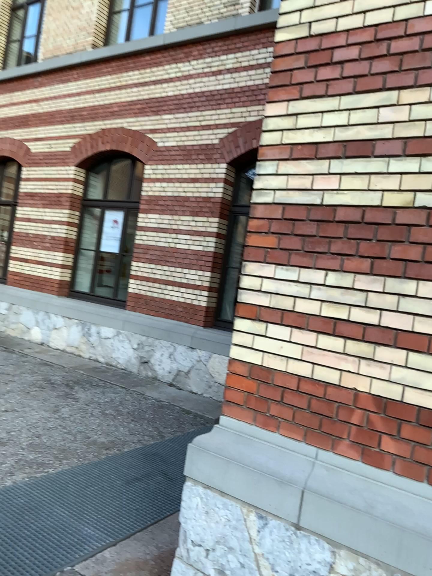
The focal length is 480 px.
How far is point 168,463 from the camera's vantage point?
4.25 m

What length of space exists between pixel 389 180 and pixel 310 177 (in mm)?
350

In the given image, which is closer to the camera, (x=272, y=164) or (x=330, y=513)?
(x=330, y=513)

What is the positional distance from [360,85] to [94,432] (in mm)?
3960

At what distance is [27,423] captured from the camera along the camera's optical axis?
15.0 feet

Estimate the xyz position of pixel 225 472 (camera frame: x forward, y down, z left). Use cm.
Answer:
(219, 87, -4)

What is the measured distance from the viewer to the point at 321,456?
6.69ft

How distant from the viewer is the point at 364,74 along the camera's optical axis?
2.08 m

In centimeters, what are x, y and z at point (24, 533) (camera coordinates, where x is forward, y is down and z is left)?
(288, 151, 114)

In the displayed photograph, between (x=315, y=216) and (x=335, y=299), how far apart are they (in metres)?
0.39

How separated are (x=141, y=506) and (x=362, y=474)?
6.55 ft

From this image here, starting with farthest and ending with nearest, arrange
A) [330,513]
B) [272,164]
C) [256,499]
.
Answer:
[272,164] → [256,499] → [330,513]

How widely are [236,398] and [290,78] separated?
5.10ft

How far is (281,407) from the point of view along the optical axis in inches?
85.7

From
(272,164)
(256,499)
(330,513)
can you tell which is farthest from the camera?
(272,164)

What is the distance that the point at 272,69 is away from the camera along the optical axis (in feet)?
7.66

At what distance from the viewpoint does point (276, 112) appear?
90.7 inches

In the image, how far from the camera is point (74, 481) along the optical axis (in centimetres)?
367

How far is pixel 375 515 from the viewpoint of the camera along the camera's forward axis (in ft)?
5.98

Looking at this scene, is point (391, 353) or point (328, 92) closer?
point (391, 353)

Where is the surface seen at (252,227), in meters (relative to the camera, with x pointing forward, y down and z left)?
(2.30, -0.26, -0.18)

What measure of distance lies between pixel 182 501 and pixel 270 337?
902 millimetres
